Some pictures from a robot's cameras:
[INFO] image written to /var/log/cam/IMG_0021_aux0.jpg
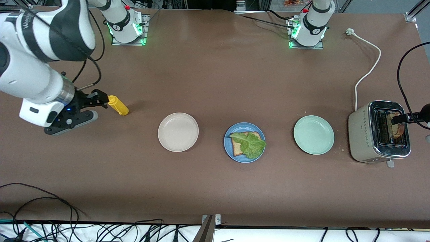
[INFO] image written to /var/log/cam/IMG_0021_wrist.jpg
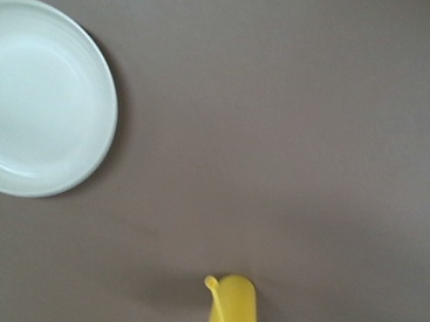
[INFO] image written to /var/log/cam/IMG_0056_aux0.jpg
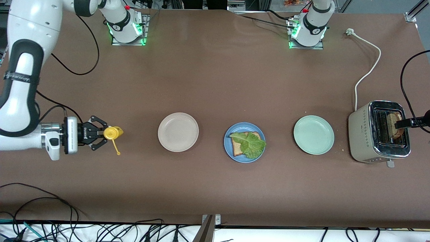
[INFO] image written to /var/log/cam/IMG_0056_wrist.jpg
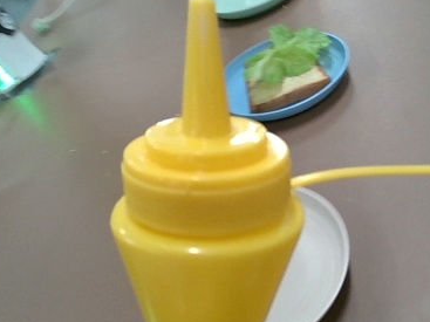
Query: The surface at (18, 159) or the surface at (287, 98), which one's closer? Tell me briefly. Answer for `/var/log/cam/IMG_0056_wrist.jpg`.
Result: Looks like the surface at (287, 98).
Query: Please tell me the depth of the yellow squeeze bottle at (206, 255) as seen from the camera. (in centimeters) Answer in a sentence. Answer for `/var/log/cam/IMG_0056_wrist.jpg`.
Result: Its depth is about 9.1 centimetres.
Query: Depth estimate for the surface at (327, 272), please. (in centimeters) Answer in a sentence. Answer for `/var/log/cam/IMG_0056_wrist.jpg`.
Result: It's roughly 39.5 centimetres from the lens.
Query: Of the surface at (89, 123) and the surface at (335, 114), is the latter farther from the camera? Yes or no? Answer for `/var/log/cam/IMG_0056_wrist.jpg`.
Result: no
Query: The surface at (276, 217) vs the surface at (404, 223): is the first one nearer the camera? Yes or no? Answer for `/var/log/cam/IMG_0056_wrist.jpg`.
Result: yes
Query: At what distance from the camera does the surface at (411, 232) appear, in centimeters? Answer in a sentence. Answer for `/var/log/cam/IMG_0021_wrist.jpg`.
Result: I'd estimate 49.8 centimetres.
